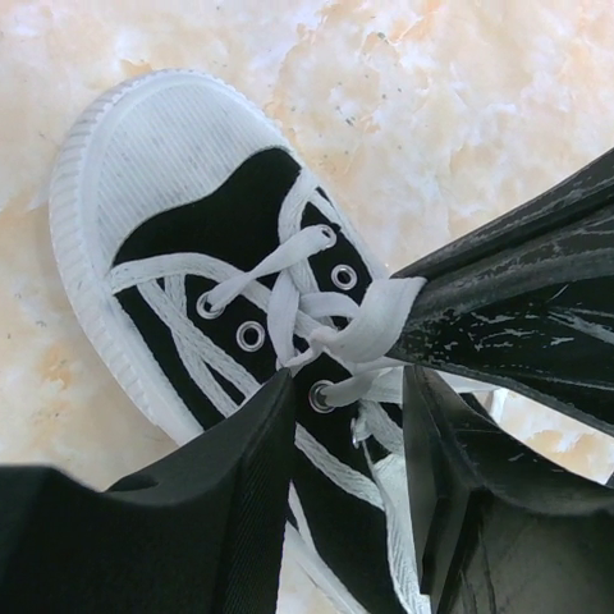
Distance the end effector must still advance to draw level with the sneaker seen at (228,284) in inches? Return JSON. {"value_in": 1.2}
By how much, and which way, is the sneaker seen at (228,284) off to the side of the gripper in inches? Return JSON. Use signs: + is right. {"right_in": -1.5}
